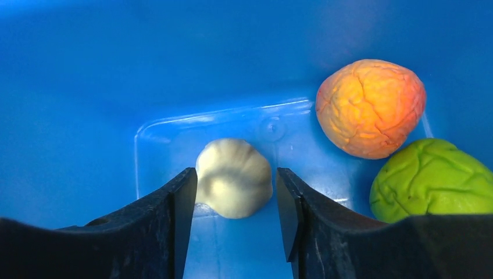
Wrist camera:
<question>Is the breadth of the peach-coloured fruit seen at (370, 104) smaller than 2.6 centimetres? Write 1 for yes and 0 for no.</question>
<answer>0</answer>
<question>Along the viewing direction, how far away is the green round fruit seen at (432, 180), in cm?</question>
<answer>13.3</answer>
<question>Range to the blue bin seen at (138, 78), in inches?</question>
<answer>6.4</answer>
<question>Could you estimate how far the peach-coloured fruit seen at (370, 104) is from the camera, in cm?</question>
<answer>14.2</answer>
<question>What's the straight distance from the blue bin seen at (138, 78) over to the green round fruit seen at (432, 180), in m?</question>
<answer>0.182</answer>
